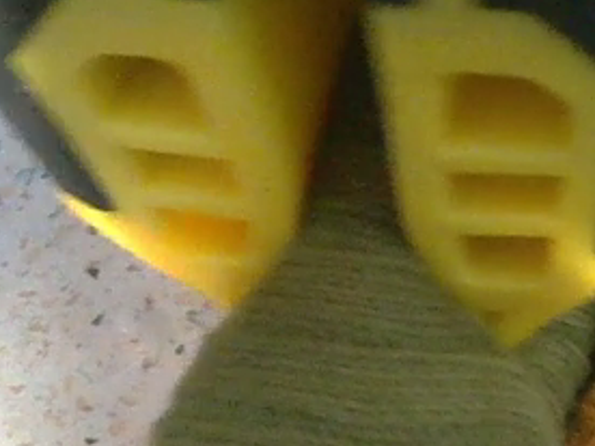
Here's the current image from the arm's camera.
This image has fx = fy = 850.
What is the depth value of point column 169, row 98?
3.0 inches
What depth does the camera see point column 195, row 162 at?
3.3 inches
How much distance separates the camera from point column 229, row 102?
2.8 inches
